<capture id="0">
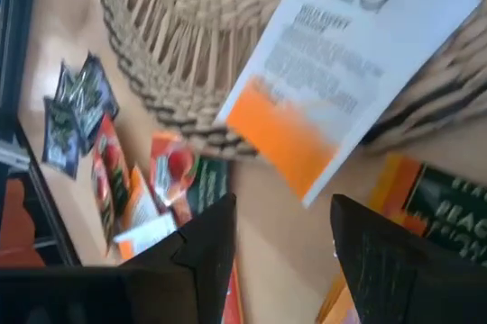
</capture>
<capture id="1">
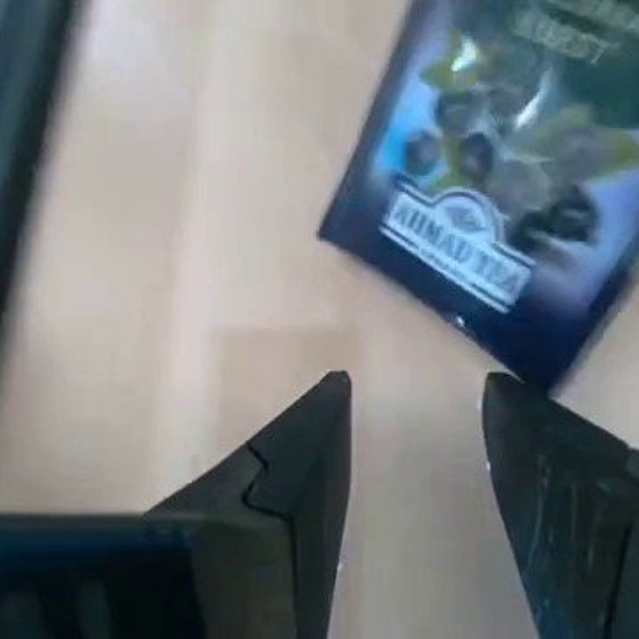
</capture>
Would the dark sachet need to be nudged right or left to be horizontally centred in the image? left
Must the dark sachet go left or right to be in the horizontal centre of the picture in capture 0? right
